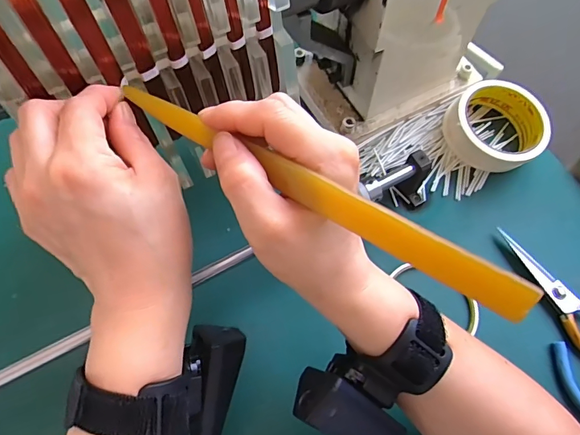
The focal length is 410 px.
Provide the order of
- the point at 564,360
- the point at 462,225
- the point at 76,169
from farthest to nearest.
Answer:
the point at 462,225 > the point at 564,360 > the point at 76,169

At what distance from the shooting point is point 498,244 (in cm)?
38.2

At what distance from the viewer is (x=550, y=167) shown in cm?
41.7

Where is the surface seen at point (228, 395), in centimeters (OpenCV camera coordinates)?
(-4.0, 11.5, 26.6)

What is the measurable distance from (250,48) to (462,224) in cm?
25.8

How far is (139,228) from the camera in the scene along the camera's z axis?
0.660ft

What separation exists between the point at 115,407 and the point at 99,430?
0.045ft

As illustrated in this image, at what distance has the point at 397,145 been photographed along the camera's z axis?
1.368 ft

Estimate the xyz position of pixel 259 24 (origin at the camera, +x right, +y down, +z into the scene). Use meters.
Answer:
(-0.019, -0.119, 0.261)

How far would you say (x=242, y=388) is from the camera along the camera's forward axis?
337mm

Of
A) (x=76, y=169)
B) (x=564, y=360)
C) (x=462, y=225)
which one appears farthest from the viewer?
(x=462, y=225)

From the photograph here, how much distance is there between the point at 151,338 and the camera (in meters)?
0.207

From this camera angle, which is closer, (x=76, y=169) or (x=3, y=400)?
(x=76, y=169)

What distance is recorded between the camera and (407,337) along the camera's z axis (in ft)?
0.726

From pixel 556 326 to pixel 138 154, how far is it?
366 mm

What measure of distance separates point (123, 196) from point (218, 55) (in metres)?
0.118

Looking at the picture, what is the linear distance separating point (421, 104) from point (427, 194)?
0.101m

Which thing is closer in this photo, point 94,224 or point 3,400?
point 94,224

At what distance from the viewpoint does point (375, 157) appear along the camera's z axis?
0.413 metres

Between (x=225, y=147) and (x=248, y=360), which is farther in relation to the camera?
(x=248, y=360)

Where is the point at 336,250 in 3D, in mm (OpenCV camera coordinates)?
(22, 16, 196)

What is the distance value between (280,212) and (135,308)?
88 millimetres

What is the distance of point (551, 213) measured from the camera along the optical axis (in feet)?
1.343
